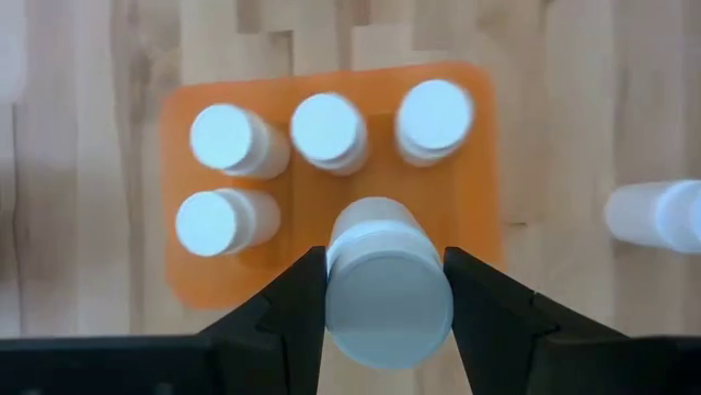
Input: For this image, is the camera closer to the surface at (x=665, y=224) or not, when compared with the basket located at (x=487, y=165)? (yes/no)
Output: yes
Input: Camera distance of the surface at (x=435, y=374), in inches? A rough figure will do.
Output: 11in
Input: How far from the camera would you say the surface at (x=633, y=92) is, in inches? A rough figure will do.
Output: 10in
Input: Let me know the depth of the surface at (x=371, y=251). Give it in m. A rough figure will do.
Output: 0.11m
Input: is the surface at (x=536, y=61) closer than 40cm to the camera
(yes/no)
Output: yes
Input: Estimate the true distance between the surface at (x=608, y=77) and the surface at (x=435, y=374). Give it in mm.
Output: 256mm
